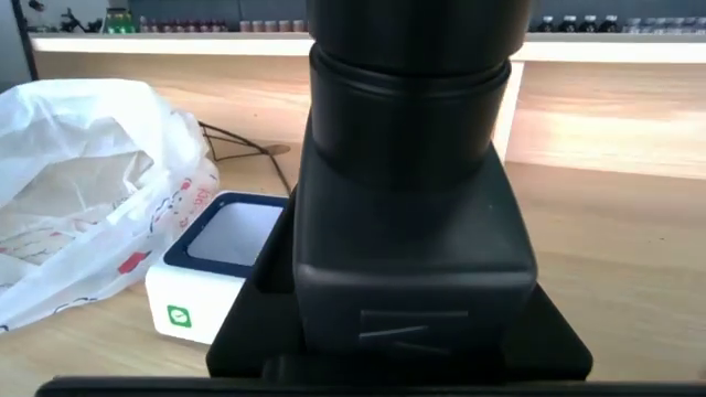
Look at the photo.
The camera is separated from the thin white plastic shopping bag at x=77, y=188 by 18.3 in.
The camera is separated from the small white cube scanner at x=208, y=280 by 9.3 in.
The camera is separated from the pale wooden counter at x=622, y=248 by 13.8 in.
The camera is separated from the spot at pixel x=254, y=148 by 23.9 in.
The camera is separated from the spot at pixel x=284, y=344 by 2.6 in.
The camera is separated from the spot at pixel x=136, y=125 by 17.1 in.
